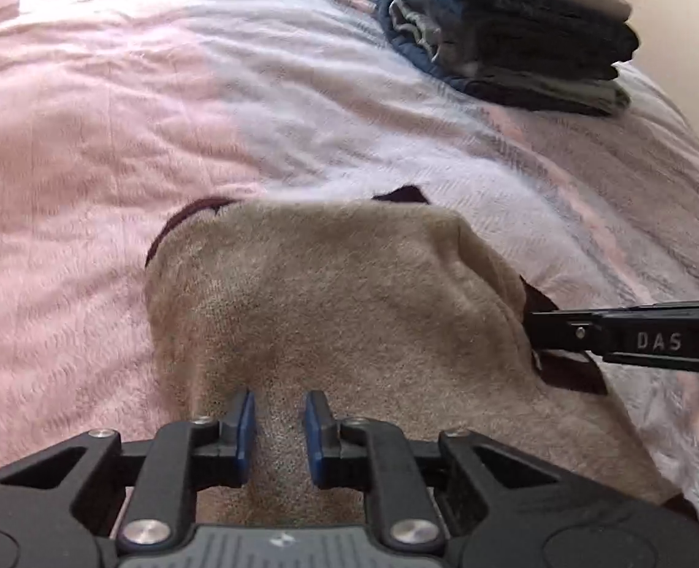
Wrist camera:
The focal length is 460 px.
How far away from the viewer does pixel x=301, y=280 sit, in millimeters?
Its depth is about 192 millimeters.
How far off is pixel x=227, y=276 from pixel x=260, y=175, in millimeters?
My estimate is 151 millimeters.
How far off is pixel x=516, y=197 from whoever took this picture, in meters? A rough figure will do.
Its depth is about 0.33 meters.
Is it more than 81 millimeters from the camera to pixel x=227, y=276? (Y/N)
Y
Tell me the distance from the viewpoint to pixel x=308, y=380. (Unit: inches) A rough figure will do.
The camera is 7 inches from pixel x=308, y=380.
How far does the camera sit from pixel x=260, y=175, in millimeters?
I'd say 318 millimeters.
